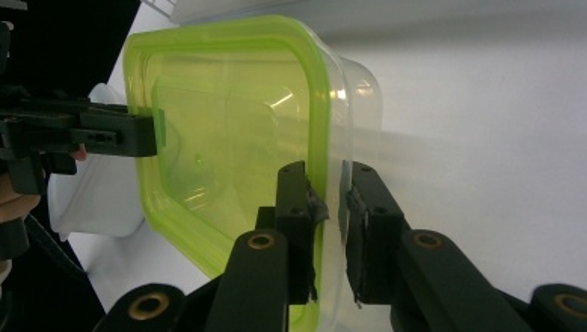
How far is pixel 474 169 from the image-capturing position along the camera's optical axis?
133 millimetres

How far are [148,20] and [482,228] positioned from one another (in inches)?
19.81

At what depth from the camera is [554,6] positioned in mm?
130

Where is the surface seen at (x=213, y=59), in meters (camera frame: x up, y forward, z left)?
(0.053, 0.165, 0.040)

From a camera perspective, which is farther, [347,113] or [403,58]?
[403,58]

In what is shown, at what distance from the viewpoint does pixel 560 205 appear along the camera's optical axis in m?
0.111

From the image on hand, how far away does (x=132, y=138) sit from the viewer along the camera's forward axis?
18.8cm

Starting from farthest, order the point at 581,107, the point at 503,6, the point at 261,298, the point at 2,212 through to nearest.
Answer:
the point at 2,212 > the point at 503,6 > the point at 581,107 > the point at 261,298

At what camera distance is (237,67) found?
160 millimetres

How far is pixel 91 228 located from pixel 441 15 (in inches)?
11.89

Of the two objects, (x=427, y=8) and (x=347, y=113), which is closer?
(x=347, y=113)

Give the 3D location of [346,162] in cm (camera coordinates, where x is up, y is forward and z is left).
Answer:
(0.1, 9.5, -1.5)

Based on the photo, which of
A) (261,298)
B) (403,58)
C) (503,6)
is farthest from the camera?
(403,58)

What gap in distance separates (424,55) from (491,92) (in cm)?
4.0

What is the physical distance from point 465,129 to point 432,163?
0.065 feet

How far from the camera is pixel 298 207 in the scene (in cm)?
7.8

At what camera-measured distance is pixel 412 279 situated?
0.062m

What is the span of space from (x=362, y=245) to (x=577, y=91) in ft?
0.348

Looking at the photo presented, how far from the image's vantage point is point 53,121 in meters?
0.180

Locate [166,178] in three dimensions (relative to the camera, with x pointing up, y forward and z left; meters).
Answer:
(-0.008, 0.199, 0.077)

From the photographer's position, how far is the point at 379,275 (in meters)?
0.075

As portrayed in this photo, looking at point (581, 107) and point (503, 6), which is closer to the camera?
point (581, 107)

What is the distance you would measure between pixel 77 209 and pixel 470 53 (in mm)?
291
